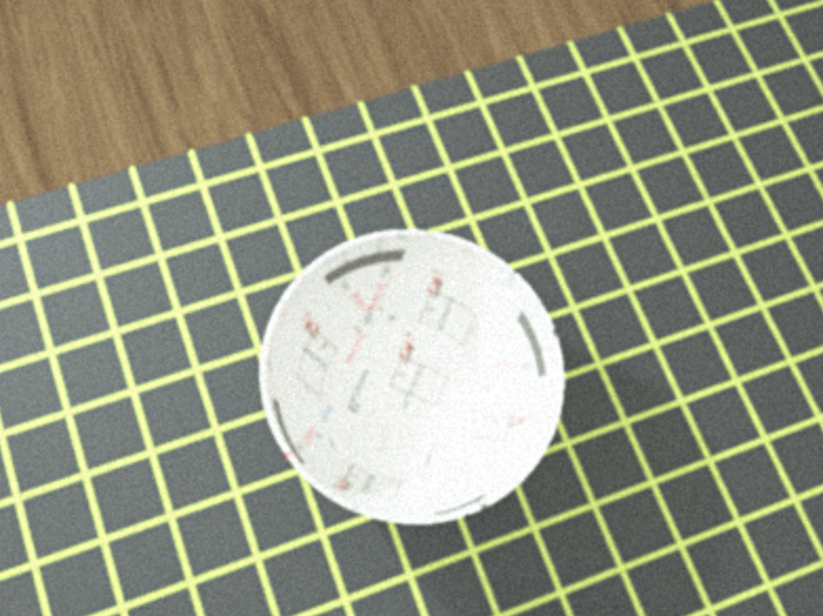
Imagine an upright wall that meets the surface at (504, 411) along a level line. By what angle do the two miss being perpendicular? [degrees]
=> roughly 56°
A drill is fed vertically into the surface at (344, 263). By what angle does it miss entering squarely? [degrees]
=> roughly 76°
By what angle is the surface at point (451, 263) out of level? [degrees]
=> roughly 72°
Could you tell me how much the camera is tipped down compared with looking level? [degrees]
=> roughly 70°
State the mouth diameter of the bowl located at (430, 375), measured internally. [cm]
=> roughly 12.2cm
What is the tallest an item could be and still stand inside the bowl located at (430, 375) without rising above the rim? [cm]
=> roughly 5.1cm
